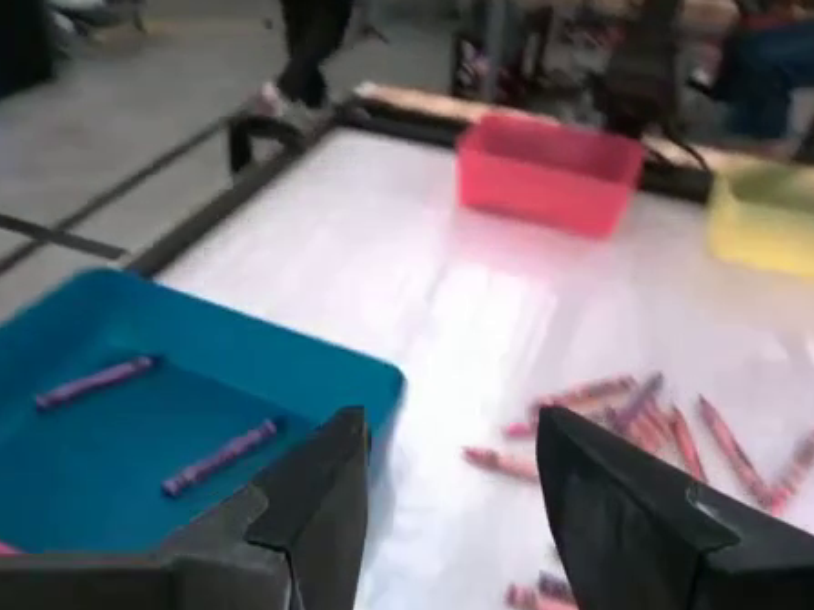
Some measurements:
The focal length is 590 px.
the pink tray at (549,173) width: 192 mm
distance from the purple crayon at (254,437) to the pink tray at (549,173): 440 mm
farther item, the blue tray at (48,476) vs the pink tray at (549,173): The pink tray
